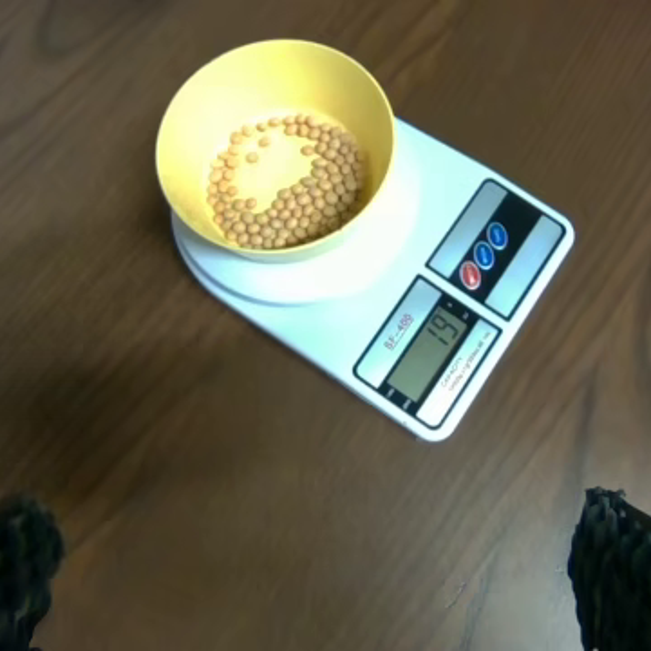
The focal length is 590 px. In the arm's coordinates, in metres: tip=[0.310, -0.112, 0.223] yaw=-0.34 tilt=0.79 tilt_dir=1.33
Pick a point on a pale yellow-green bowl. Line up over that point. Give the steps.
Pale yellow-green bowl: pixel (275, 78)
Spot straight below the gripper: (358, 528)
Error right in the picture ≈ -0.039 m
Error up in the picture ≈ 0.232 m
Picture right, in the arm's axes = (cos(yaw), sin(yaw)) = (cos(-0.34), sin(-0.34)) = (0.943, -0.333)
Picture up, in the arm's axes = (-sin(yaw), cos(yaw)) = (0.333, 0.943)
Move = error right × picture right + error up × picture up = -0.039 × (0.943, -0.333) + 0.232 × (0.333, 0.943) = (0.040, 0.232) m
New position = tip + move = (0.310, -0.112) + (0.040, 0.232) = (0.350, 0.120) m
Length of the move = √(0.040² + 0.232²) = 0.235 m
Already lined up (within 0.02 m)? 0.235 ≥ 0.02, so no
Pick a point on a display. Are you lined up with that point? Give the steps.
Display: pixel (442, 335)
Spot straight below the gripper: (358, 528)
Error right in the picture ≈ 0.048 m
Error up in the picture ≈ 0.100 m
Picture right, in the arm's axes = (cos(yaw), sin(yaw)) = (cos(-0.34), sin(-0.34)) = (0.943, -0.333)
Picture up, in the arm's axes = (-sin(yaw), cos(yaw)) = (0.333, 0.943)
Move = error right × picture right + error up × picture up = 0.048 × (0.943, -0.333) + 0.100 × (0.333, 0.943) = (0.079, 0.078) m
New position = tip + move = (0.310, -0.112) + (0.079, 0.078) = (0.389, -0.034) m
Length of the move = √(0.079² + 0.078²) = 0.111 m
Lined up (within 0.02 m)? 0.111 ≥ 0.02, so no
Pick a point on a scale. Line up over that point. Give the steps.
Scale: pixel (400, 310)
Spot straight below the gripper: (358, 528)
Error right in the picture ≈ 0.025 m
Error up in the picture ≈ 0.114 m
Picture right, in the arm's axes = (cos(yaw), sin(yaw)) = (cos(-0.34), sin(-0.34)) = (0.943, -0.333)
Picture up, in the arm's axes = (-sin(yaw), cos(yaw)) = (0.333, 0.943)
Move = error right × picture right + error up × picture up = 0.025 × (0.943, -0.333) + 0.114 × (0.333, 0.943) = (0.062, 0.099) m
New position = tip + move = (0.310, -0.112) + (0.062, 0.099) = (0.372, -0.013) m
Length of the move = √(0.062² + 0.099²) = 0.117 m
Already lined up (within 0.02 m)? 0.117 ≥ 0.02, so no
